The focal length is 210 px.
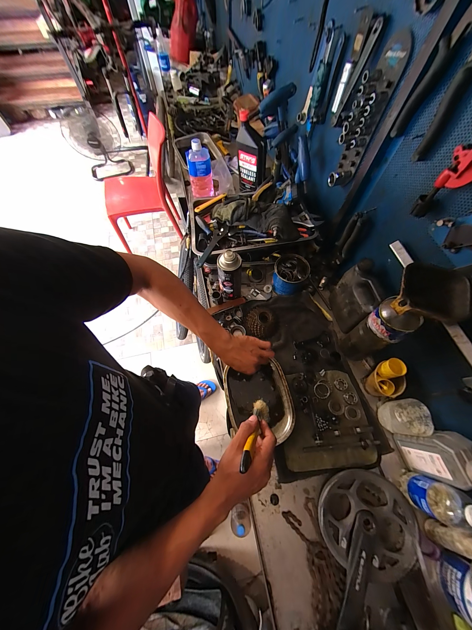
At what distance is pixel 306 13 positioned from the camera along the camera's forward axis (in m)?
0.594

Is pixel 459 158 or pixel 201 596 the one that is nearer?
pixel 459 158

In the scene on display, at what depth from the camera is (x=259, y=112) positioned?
1.982 ft

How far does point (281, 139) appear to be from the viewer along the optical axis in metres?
0.660

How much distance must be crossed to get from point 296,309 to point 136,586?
62.1 centimetres

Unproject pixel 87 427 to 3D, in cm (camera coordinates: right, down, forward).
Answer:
(-14.7, 11.2, 21.3)

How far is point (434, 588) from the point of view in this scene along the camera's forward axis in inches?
16.42

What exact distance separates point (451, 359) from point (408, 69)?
51.5 centimetres

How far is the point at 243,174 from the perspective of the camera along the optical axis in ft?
2.778

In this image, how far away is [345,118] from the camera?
47.9 centimetres

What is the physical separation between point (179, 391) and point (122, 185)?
1.793 m

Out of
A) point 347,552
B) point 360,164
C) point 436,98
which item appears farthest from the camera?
point 360,164

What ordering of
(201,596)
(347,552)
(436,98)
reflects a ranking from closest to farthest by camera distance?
(436,98)
(347,552)
(201,596)

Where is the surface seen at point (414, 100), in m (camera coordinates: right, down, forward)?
(0.298, -0.359, 0.360)

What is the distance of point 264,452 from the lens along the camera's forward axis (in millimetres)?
367

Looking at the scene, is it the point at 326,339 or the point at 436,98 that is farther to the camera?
the point at 326,339

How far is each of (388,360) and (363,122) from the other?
51.6 cm

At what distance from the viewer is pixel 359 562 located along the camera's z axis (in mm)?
397

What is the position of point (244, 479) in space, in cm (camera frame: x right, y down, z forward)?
(1.4, 26.5, 34.6)

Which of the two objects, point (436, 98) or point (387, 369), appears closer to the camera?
point (436, 98)

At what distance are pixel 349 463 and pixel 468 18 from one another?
75.3 centimetres

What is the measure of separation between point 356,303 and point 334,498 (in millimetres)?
437

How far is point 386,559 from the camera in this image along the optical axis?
1.345 ft
